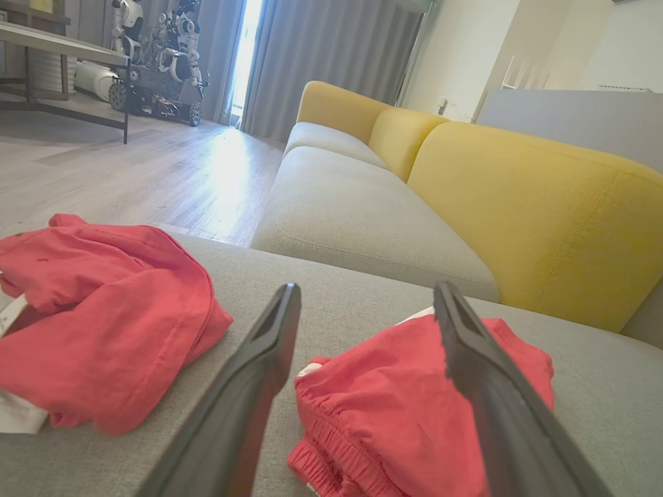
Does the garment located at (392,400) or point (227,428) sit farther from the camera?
The farther one is the garment located at (392,400).
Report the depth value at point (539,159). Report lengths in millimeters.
Around 813mm.
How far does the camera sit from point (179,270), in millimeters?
Roughly 303mm from the viewpoint.
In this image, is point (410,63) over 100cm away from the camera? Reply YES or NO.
YES
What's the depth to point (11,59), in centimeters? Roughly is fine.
Roughly 225cm from the viewpoint.
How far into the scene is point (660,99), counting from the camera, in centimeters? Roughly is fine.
I'd estimate 82cm.
